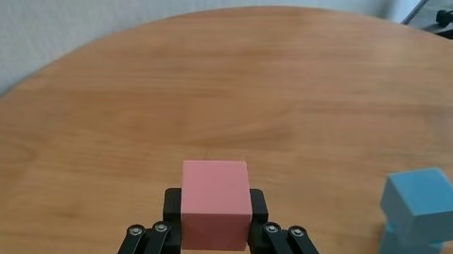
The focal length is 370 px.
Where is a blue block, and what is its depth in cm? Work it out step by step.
Position in the image: (425, 208)
Edge pixels: (420, 170), (430, 242)
Apparent size = sqrt((430 - 420)^2 + (242 - 170)^2) = 73 px
Real size ≈ 4.0 cm
Depth = focal length * real size / apparent size = 370 * 4.0 / 73 = 20.3 cm
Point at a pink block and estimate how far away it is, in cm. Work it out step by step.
Position in the image: (217, 202)
Edge pixels: (216, 160), (216, 249)
Apparent size = 249 - 160 = 89 px
Real size ≈ 3.9 cm
Depth = focal length * real size / apparent size = 370 * 3.9 / 89 = 16.2 cm
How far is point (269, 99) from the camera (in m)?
0.39
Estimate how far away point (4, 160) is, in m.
0.36
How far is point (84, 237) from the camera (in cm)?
28.2
